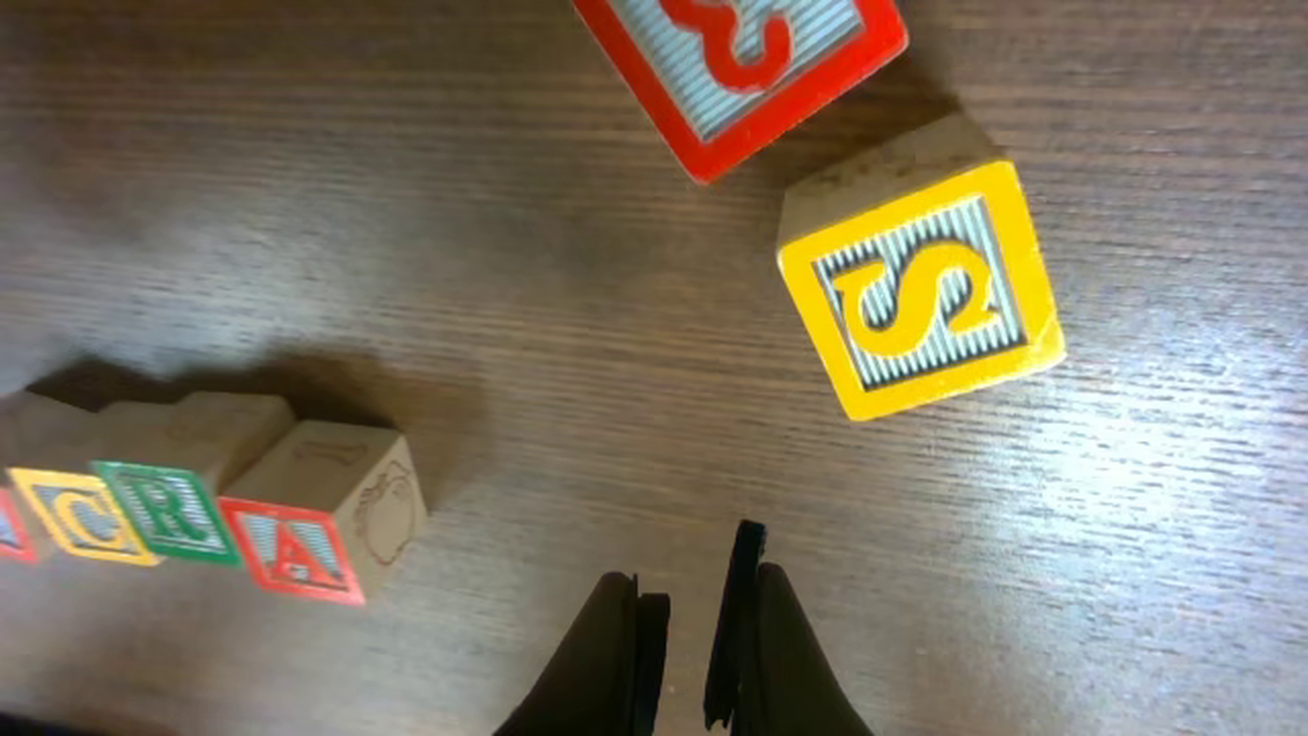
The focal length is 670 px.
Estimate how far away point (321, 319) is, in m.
0.15
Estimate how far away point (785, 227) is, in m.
0.10
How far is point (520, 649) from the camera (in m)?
0.20
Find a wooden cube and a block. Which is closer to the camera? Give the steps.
Wooden cube: pixel (170, 477), depth ≈ 14.7 cm
Block: pixel (910, 248), depth ≈ 8.6 cm
Comparison: 8.6 < 14.7
Answer: block
